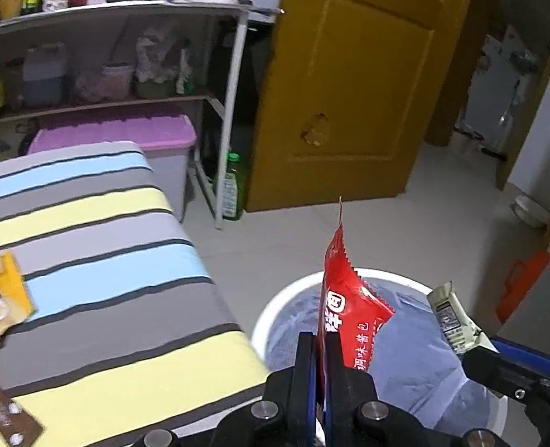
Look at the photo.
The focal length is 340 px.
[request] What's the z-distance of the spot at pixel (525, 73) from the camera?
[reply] It's about 2598 mm away.
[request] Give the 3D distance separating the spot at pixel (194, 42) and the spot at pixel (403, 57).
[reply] Roughly 778 mm in a straight line.
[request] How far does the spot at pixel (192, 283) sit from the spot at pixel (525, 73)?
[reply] Best guess: 3856 mm.
